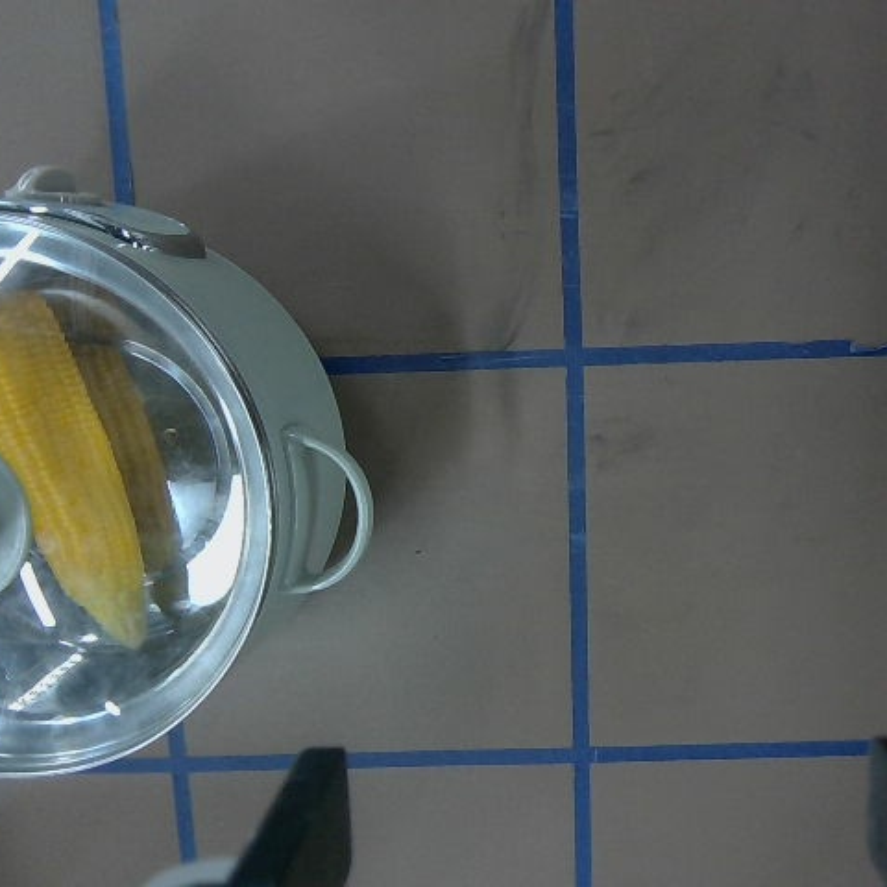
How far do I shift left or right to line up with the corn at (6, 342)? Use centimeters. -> 25.3 cm to the left.
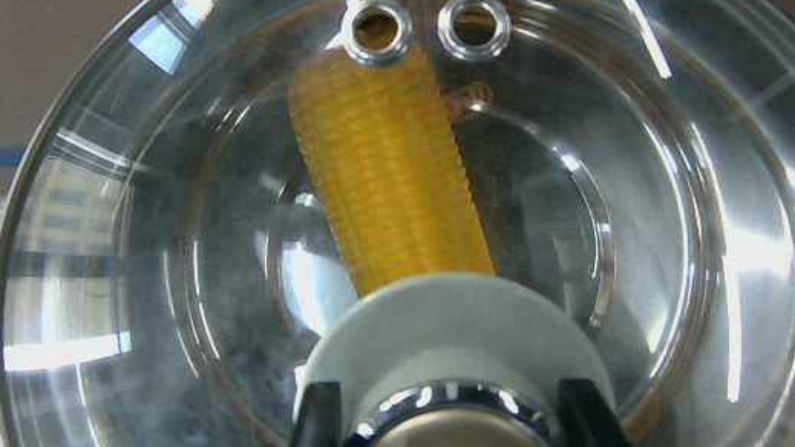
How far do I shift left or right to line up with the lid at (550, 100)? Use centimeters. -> 4.4 cm to the right.
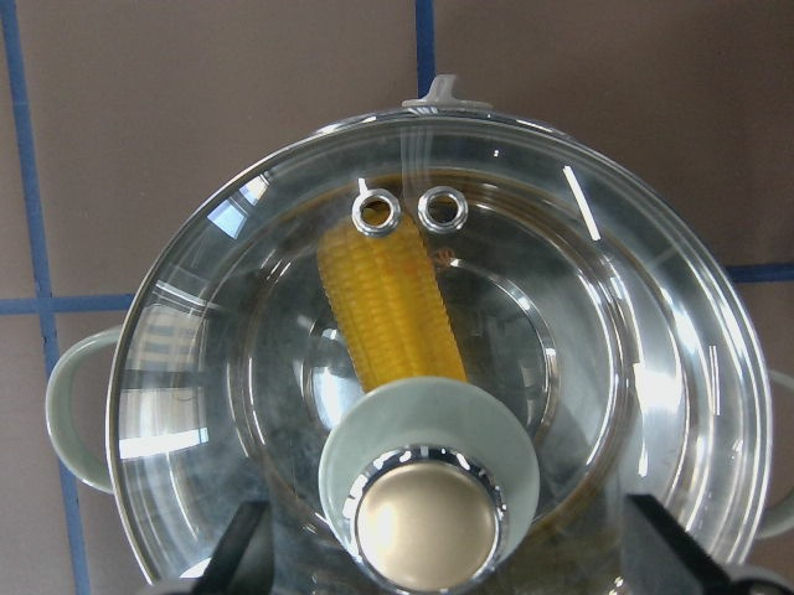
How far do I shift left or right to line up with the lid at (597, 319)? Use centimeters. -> 8.3 cm to the right.
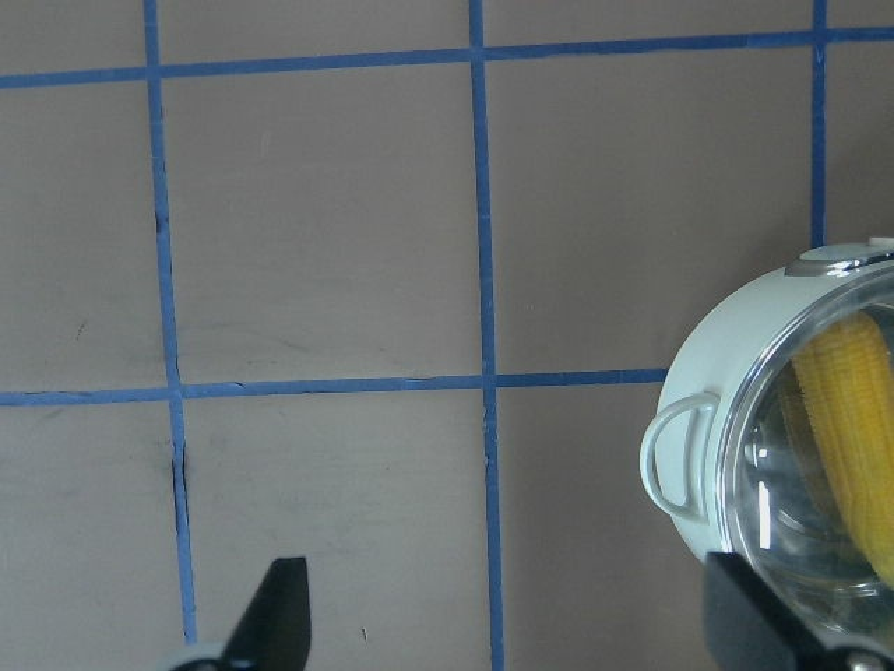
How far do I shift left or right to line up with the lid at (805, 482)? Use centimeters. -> 22.9 cm to the right.
